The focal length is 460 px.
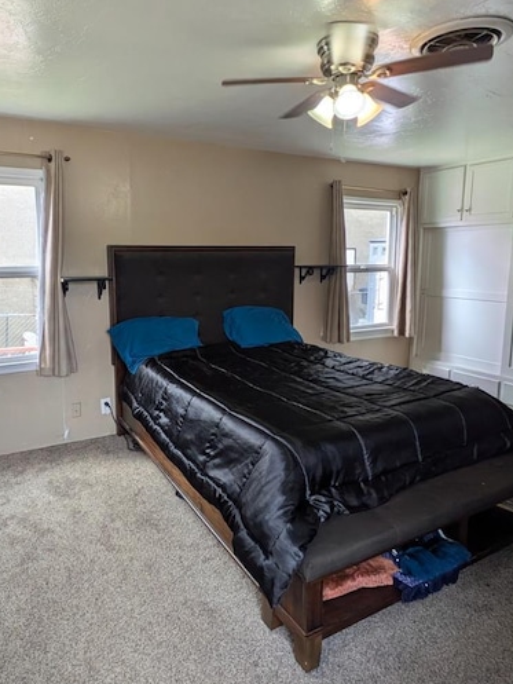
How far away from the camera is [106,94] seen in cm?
252

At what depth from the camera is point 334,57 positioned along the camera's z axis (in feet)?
6.46

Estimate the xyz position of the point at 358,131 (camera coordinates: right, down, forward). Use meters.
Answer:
(0.74, -1.59, 3.48)

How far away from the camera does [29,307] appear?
322 cm

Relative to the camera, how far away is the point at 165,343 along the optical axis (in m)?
3.46

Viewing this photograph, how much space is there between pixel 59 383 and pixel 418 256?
12.9 feet

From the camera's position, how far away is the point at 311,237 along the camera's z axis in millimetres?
4540

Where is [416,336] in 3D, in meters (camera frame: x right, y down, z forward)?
(1.76, -0.08, 5.48)

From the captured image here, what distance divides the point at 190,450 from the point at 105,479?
926 millimetres

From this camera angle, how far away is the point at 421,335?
547cm

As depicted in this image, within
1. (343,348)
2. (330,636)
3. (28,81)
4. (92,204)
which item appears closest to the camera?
(330,636)

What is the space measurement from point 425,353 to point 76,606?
451 centimetres

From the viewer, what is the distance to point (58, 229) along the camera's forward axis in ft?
9.95

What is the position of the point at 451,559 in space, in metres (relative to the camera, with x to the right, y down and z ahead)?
(0.81, 0.91, 2.11)

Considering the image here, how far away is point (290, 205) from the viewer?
14.3 ft

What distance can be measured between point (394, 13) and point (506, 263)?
337 cm

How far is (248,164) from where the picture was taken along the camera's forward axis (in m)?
4.04

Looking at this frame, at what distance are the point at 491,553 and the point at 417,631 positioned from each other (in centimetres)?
61

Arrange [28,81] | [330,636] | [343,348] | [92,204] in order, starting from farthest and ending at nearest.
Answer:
[343,348] > [92,204] > [28,81] > [330,636]

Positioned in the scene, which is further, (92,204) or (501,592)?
(92,204)

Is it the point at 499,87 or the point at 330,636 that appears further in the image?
the point at 499,87

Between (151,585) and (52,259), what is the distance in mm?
2146

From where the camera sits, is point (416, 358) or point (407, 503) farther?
point (416, 358)
